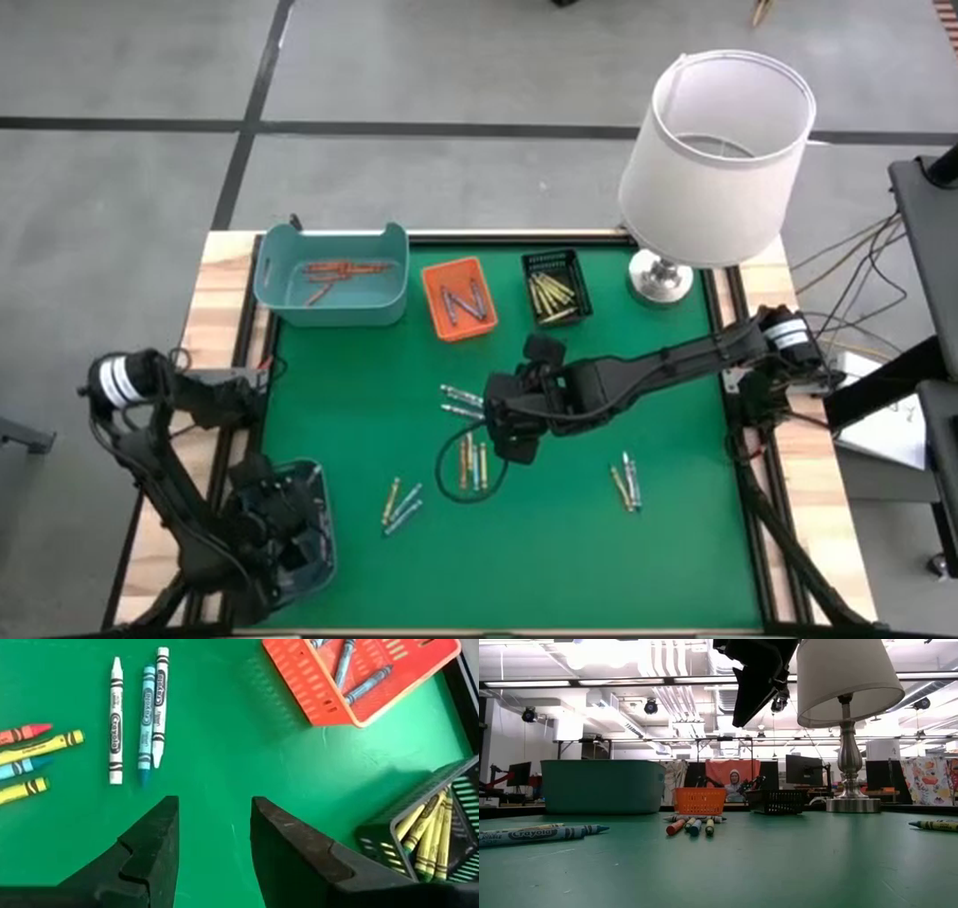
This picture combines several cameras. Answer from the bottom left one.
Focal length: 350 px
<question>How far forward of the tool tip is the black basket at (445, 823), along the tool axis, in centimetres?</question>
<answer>18 centimetres along the approach axis.</answer>
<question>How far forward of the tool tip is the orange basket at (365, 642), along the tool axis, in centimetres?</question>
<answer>26 centimetres along the approach axis.</answer>
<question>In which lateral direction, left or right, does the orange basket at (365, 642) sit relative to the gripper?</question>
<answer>It's right for the orange basket at (365, 642).</answer>
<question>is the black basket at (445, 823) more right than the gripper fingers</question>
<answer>yep</answer>
